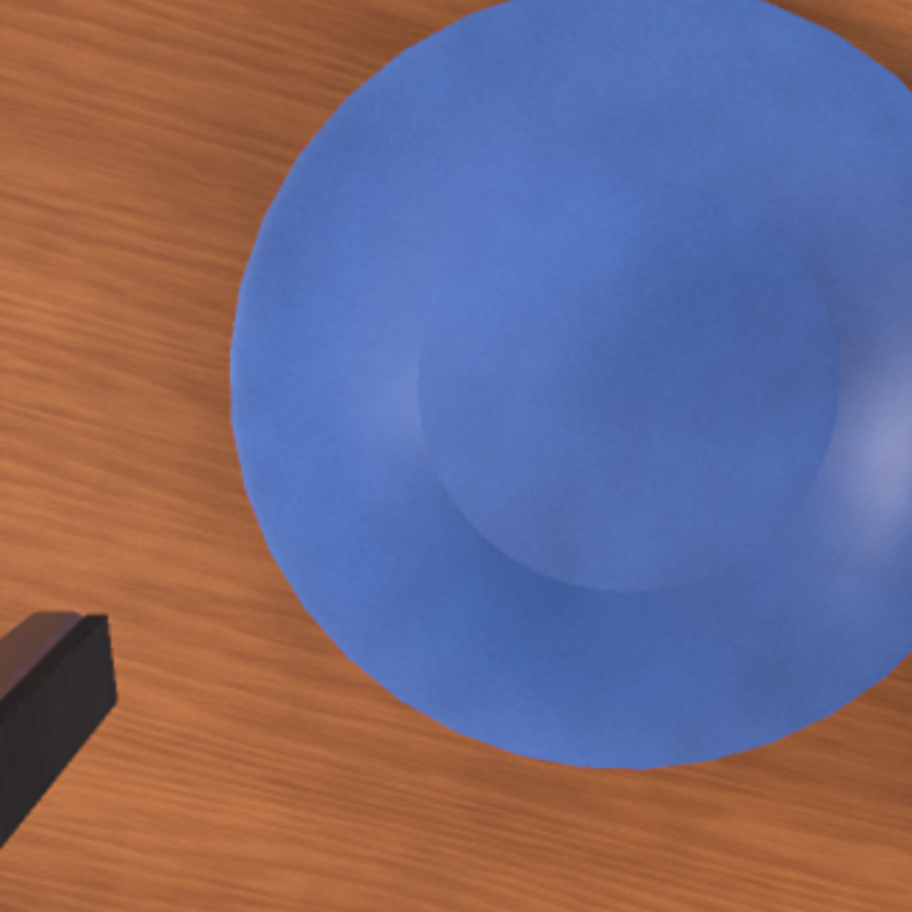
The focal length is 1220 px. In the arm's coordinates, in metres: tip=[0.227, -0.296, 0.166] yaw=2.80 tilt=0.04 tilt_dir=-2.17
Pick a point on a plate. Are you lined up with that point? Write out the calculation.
Plate: at (630, 375)
Where the gripper would land: (588, 432)
Gap right in the image: about 0.009 m
Gap up in the image: about 0.011 m
Image right, in the arm's axes = (cos(yaw), sin(yaw)) = (cos(2.80), sin(2.80)) = (-0.942, 0.335)
Image up, in the arm's axes = (-sin(yaw), cos(yaw)) = (-0.335, -0.942)
Move = gap right * image right + gap up * image up = 0.009 * (-0.942, 0.335) + 0.011 * (-0.335, -0.942) = (-0.012, -0.007) m
Goal = tip + move = (0.227, -0.296) + (-0.012, -0.007) = (0.215, -0.303) m
Distance to move = sqrt((-0.012)^2 + (-0.007)^2) = 0.014 m
Lined up (within 0.02 m)? 0.014 < 0.02, so yes
